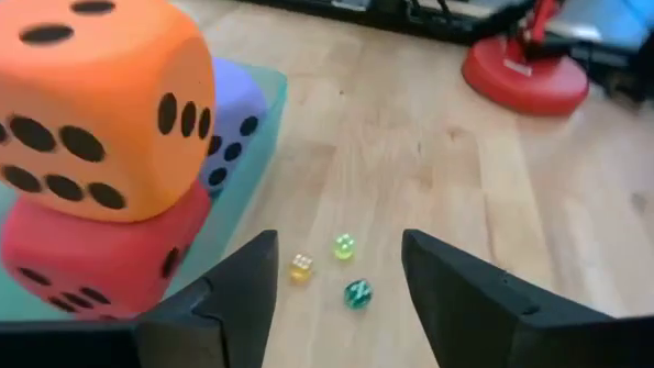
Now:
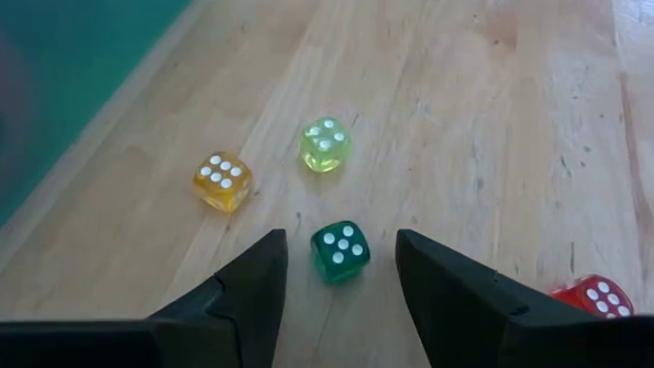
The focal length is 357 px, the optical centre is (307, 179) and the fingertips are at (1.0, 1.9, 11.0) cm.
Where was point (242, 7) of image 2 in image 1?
[289, 174]
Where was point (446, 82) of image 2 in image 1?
[399, 208]
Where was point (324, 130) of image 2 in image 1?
[344, 239]
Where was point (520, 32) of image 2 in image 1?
[434, 176]
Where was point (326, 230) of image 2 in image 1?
[352, 284]
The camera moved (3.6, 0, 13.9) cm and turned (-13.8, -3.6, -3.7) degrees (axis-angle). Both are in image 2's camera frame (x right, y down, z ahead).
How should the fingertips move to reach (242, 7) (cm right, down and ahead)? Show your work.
In image 1: (289, 174)
Lens distortion: small
With the camera's turn undone = (289, 174) rotated by (13.8, 3.6, 3.7) degrees = (315, 86)
Disparity in y = 86 - 7 = 79 px
Pixels from centre = 86 - 179 = -93 px
Depth = (focal length * move down - pixels from centre * move ahead) / disparity = (357 * 0 - (-93) * 13.9) / 79 = (0 - (-1292.7)) / 79 = 1292.7 / 79 = 16.4 cm
Right of the camera = (x - centre x) * depth / focal length = (242 - 307) * 16.4 / 357 = -3.0 cm
Down from the camera = (y - centre y) * depth / focal length = (7 - 179) * 16.4 / 357 = -7.9 cm
From the fingertips = (right, down, depth) - fingertips = (-3.0, -7.9, 16.4) - (1.0, 1.9, 11.0) = (-4.0, -9.8, 5.4) cm
Between the fingers? no
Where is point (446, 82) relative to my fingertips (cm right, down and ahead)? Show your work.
In image 1: (399, 208)
Lens distortion: small
With the camera's turn undone = (399, 208) rotated by (13.8, 3.6, 3.7) degrees = (425, 128)
Disparity in y = 128 - 82 = 46 px
Pixels from centre = 128 - 179 = -51 px
Depth = (focal length * move down - pixels from centre * move ahead) / disparity = (357 * 0 - (-51) * 13.9) / 46 = (0 - (-708.9)) / 46 = 708.9 / 46 = 15.4 cm
Right of the camera = (x - centre x) * depth / focal length = (446 - 307) * 15.4 / 357 = 6.0 cm
Down from the camera = (y - centre y) * depth / focal length = (82 - 179) * 15.4 / 357 = -4.2 cm
From the fingertips = (right, down, depth) - fingertips = (6.0, -4.2, 15.4) - (1.0, 1.9, 11.0) = (5.0, -6.1, 4.4) cm
Between the fingers? no
